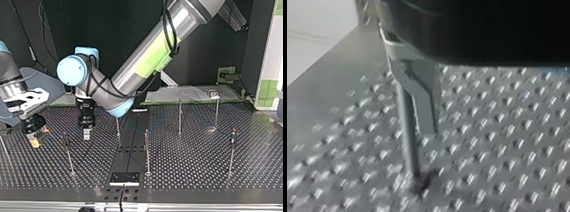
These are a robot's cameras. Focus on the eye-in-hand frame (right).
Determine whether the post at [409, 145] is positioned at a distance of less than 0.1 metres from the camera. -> no
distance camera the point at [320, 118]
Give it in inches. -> approx. 13.2 inches
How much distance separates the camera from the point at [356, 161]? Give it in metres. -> approx. 0.301 metres
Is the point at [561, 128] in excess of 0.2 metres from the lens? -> yes
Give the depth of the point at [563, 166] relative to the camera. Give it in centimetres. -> approx. 28.3 centimetres
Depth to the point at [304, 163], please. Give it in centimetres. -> approx. 30.3 centimetres
